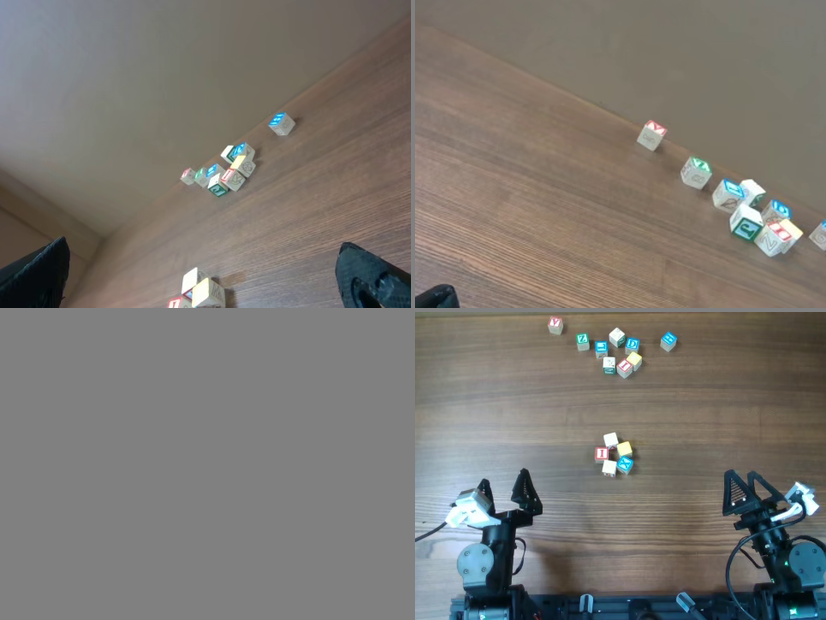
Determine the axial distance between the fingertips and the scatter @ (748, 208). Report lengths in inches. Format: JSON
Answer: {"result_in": 14.0}
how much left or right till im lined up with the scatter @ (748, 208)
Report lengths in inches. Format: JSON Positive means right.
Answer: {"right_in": 4.8}
